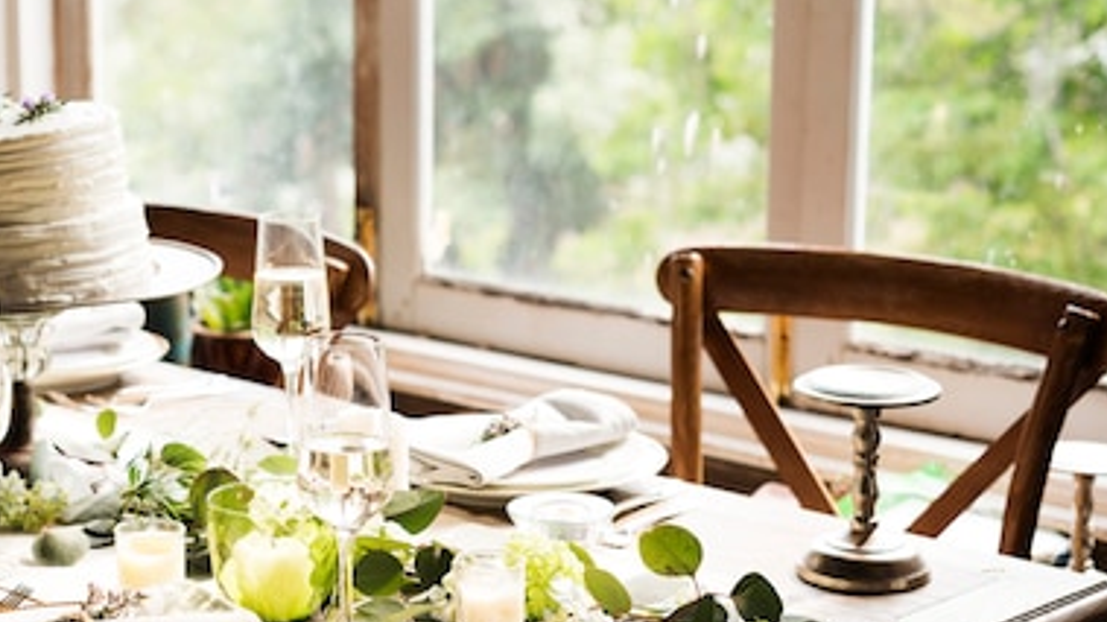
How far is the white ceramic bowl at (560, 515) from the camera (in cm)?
172.8
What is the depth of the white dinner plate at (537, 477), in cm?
190.1
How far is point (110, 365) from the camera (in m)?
2.338
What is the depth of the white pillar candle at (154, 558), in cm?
160.0
